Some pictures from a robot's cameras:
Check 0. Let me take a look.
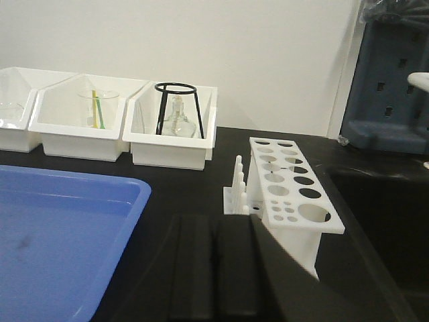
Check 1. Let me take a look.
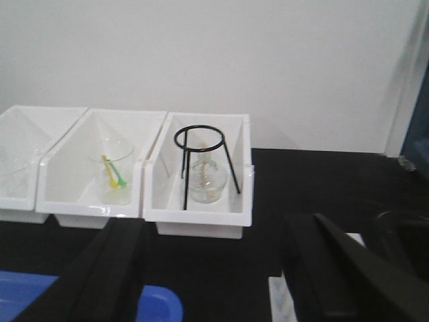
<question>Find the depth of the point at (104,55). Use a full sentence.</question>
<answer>The range from the camera to the point at (104,55) is 25.8in.</answer>
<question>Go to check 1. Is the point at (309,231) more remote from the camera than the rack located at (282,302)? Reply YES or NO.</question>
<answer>NO.</answer>
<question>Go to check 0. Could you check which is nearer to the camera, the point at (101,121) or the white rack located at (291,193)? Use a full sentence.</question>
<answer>In the comparison between the point at (101,121) and the white rack located at (291,193), the closer to the camera is the white rack located at (291,193).</answer>
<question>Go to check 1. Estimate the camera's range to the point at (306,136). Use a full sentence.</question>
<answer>The distance from the camera to the point at (306,136) is 27.9in.</answer>
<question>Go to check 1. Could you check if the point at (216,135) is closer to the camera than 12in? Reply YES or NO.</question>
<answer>NO.</answer>
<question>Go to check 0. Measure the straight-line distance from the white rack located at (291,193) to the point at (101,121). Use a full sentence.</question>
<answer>Measured in 3D, the distance from the white rack located at (291,193) to the point at (101,121) is 17.7in.</answer>
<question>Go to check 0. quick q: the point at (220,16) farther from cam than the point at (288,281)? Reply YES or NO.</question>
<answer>YES.</answer>
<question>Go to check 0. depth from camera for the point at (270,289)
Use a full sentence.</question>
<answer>Judging by eye, the point at (270,289) is 2.9in from the camera.</answer>
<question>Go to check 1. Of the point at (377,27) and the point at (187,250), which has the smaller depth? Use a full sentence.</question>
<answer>Comparing the point at (377,27) and the point at (187,250), the smaller distance from the camera belongs to the point at (187,250).</answer>
